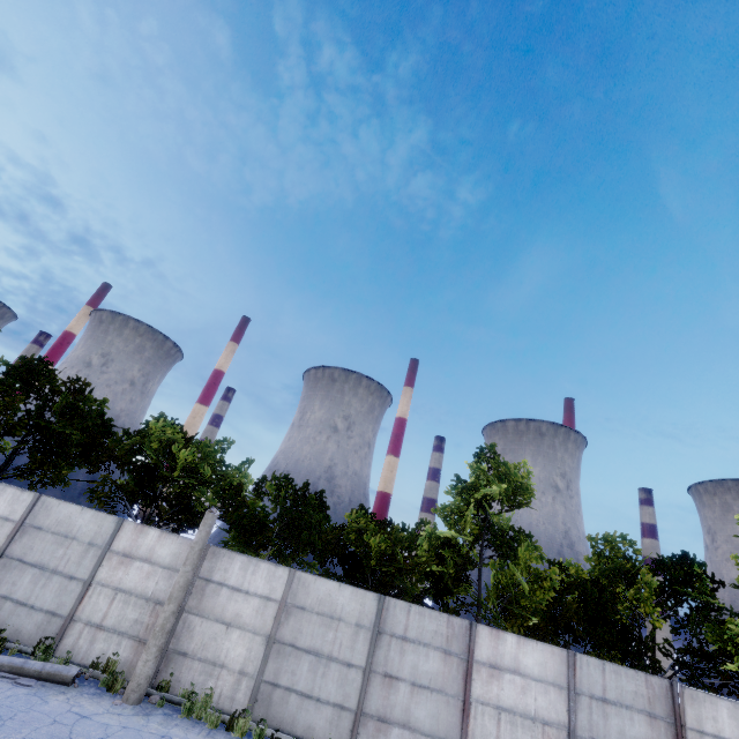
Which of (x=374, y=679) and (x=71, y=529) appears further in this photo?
(x=71, y=529)

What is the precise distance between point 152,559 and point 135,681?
312 centimetres

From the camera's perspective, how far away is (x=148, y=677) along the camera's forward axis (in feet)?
31.1

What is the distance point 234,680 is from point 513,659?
8025mm

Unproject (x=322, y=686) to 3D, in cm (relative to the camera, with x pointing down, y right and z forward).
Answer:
(888, -131, 1035)

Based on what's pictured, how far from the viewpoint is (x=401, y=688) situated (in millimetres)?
10469

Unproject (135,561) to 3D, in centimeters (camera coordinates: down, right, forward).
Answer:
(602, -733, 1158)

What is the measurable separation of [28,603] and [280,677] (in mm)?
7816

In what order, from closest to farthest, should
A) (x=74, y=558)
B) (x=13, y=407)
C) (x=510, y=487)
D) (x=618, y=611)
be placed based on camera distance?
1. (x=74, y=558)
2. (x=510, y=487)
3. (x=13, y=407)
4. (x=618, y=611)

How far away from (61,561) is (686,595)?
25.9 metres

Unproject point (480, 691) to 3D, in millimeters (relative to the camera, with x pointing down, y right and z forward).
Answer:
(9152, 3171, 10516)

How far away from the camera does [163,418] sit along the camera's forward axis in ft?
58.0

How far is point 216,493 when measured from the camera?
1736cm

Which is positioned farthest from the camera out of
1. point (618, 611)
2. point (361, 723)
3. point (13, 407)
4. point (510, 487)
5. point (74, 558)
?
point (618, 611)

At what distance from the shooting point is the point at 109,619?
10.9 metres

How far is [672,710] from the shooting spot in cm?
1045

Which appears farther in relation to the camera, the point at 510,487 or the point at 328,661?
the point at 510,487

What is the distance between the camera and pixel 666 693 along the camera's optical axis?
10.6 m

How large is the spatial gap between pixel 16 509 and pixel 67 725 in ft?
24.3

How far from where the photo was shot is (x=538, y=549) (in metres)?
14.3

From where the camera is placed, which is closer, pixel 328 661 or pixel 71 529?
pixel 328 661

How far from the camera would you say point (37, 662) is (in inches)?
360

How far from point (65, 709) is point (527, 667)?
11741 millimetres
